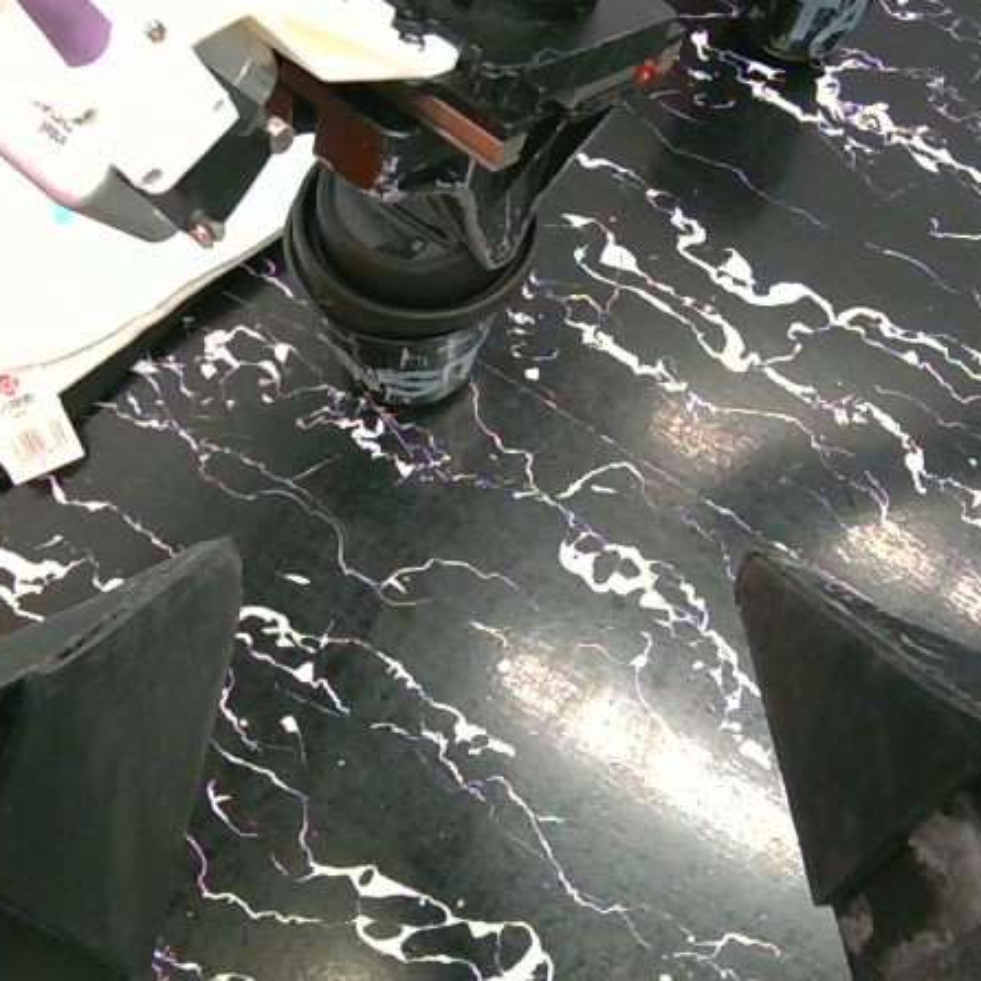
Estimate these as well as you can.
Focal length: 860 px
Q1. To get my fingers lined up with the barcode label at (31,443), which way and how far do I move sideways?
a) right: 7.9 in
b) left: 7.9 in
A1. b) left: 7.9 in

Q2. How far does the barcode label at (31,443) lie from the point of view of this shot?
a) 20.0 in
b) 14.2 in
A2. b) 14.2 in

